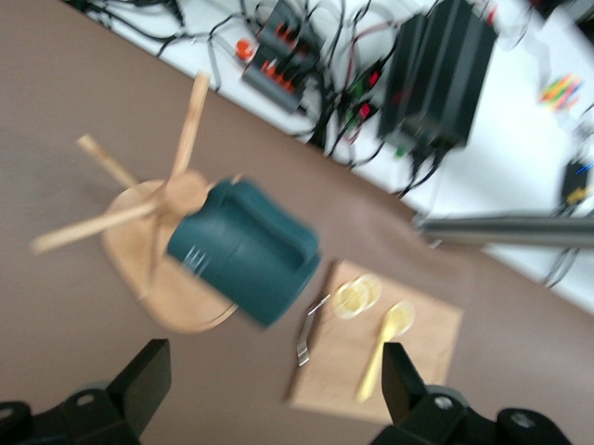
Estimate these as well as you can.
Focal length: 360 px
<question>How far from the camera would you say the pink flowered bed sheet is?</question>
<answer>not found</answer>
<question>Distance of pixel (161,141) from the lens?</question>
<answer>roughly 47.9 cm</answer>
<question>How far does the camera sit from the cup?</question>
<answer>roughly 24.8 cm</answer>
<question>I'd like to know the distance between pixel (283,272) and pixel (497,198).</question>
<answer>roughly 76.6 cm</answer>
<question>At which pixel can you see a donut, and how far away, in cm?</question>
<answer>donut not visible</answer>
